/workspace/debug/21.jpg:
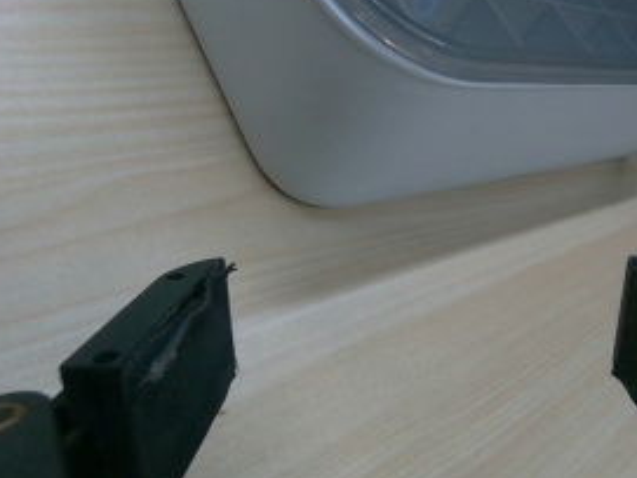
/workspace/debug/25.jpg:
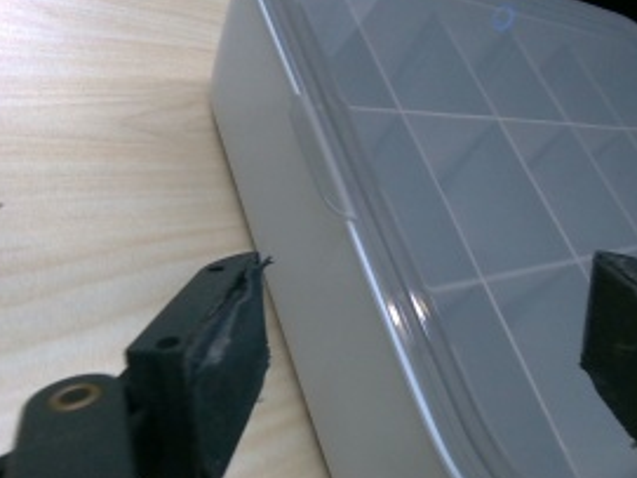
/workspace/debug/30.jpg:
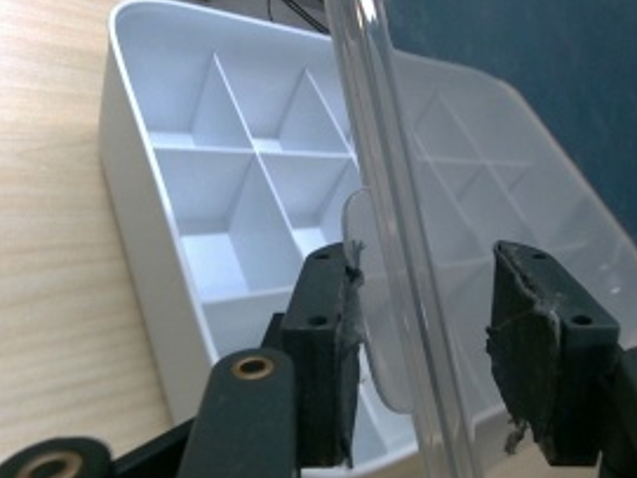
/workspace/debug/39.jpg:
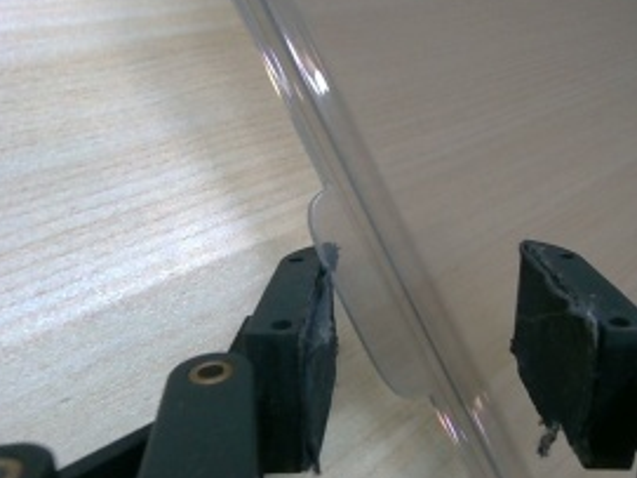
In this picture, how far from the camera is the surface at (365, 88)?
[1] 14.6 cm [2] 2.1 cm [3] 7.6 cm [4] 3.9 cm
1
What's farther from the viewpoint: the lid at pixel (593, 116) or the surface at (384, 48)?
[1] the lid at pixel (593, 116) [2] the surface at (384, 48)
1
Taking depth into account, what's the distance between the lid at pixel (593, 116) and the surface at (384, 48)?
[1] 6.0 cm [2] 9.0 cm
2
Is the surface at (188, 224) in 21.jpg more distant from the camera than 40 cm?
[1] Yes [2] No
2
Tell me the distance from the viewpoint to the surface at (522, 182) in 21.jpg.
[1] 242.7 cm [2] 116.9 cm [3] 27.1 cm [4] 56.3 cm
3
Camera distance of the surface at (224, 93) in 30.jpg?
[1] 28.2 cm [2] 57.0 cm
1
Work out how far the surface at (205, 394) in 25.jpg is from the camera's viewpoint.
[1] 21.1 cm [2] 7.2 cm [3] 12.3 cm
2
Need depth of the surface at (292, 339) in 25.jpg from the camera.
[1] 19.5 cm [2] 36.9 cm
1
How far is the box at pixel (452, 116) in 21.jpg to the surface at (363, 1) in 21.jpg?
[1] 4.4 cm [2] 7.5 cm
1
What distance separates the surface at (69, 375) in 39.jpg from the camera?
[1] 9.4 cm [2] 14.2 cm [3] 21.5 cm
1
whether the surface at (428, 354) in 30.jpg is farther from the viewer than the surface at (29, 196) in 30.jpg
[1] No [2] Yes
1
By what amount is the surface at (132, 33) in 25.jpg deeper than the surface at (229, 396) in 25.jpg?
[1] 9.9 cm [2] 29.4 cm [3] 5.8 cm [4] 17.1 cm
4
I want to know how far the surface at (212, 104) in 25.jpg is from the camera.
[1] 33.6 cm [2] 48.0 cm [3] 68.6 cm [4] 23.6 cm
4
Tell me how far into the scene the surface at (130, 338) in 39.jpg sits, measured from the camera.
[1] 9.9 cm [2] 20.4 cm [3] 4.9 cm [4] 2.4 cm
1
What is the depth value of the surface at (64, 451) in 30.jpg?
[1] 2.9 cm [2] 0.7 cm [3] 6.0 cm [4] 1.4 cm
3
